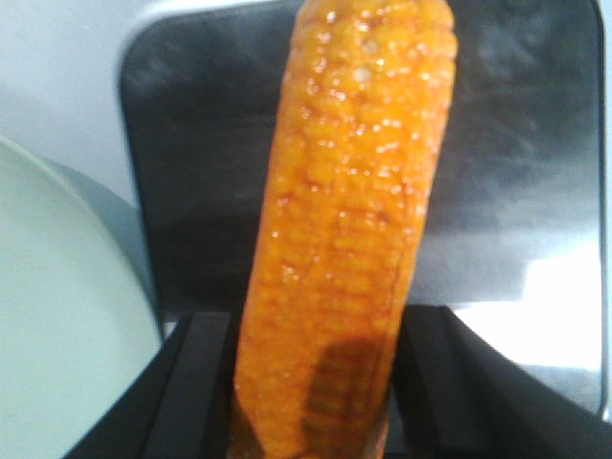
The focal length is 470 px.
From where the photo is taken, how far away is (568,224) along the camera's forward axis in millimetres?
136

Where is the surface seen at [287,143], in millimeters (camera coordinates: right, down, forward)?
(-3, -16, 99)

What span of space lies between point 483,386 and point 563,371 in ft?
0.236

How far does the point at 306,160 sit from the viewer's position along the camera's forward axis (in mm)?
97

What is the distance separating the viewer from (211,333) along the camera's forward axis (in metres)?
0.104

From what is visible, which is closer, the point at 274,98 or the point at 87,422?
the point at 274,98

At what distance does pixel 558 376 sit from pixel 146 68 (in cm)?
15.7

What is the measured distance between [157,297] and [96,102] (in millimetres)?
87

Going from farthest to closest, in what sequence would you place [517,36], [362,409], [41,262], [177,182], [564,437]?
1. [41,262]
2. [177,182]
3. [517,36]
4. [362,409]
5. [564,437]

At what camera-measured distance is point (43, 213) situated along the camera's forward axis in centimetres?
19.4

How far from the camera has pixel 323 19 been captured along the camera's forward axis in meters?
0.096

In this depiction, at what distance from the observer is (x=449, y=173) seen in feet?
0.454

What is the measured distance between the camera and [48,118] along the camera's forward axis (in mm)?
198

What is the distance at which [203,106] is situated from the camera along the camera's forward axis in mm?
147

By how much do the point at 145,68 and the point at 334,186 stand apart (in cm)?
8.6

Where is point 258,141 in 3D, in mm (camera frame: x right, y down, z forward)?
(-14, -24, 146)

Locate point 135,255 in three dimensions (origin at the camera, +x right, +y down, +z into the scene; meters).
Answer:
(-0.060, 0.013, 0.168)

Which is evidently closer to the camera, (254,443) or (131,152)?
(254,443)

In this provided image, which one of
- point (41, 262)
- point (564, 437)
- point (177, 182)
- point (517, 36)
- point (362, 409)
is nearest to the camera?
point (564, 437)

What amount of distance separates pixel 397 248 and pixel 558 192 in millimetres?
65

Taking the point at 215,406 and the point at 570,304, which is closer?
the point at 215,406

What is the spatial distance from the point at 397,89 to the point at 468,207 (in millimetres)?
58

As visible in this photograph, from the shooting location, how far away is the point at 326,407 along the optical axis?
0.330ft
